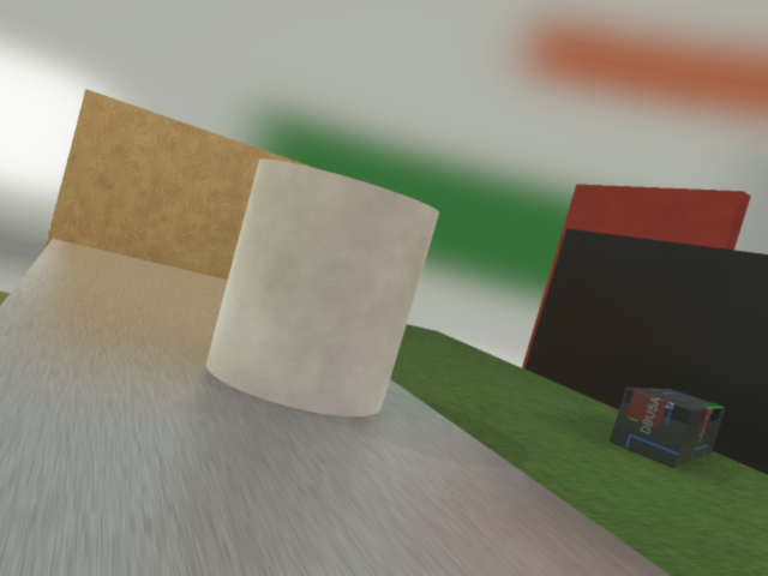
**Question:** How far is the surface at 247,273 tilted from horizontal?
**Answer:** 90°

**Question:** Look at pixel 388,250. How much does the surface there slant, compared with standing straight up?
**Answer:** 0°

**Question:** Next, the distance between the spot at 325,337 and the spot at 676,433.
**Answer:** 26.3cm

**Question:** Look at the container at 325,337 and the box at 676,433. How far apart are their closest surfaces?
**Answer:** 18.6cm

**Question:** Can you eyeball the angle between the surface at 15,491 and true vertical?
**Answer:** 90°

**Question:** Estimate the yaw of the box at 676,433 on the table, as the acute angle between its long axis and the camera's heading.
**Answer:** 39°

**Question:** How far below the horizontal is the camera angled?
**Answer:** 3°

